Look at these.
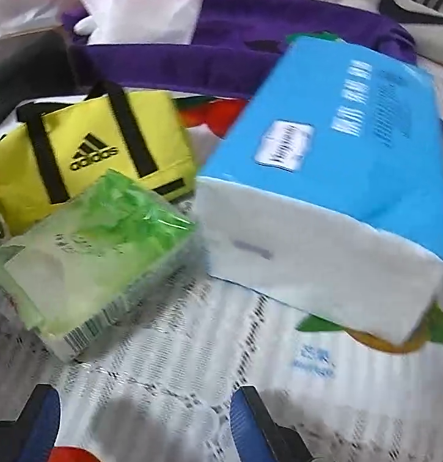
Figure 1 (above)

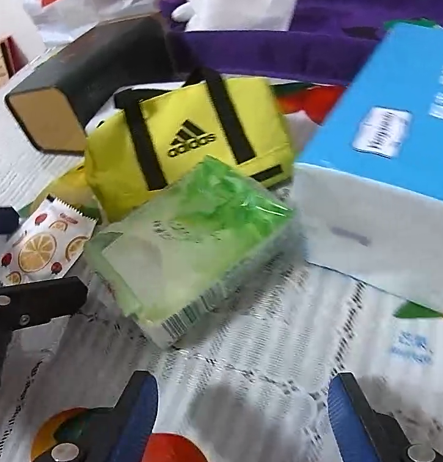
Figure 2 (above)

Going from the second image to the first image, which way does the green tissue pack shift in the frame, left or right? left
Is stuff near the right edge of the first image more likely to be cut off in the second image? yes
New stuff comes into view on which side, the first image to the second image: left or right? left
